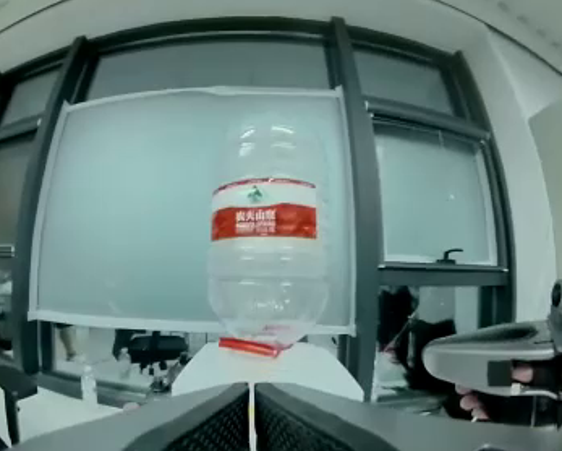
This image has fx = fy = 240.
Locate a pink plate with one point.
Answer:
no pink plate in view
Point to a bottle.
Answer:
271,247
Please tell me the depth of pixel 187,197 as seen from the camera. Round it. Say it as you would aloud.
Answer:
one hundred five centimetres
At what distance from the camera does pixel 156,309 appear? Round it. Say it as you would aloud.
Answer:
ninety-three centimetres
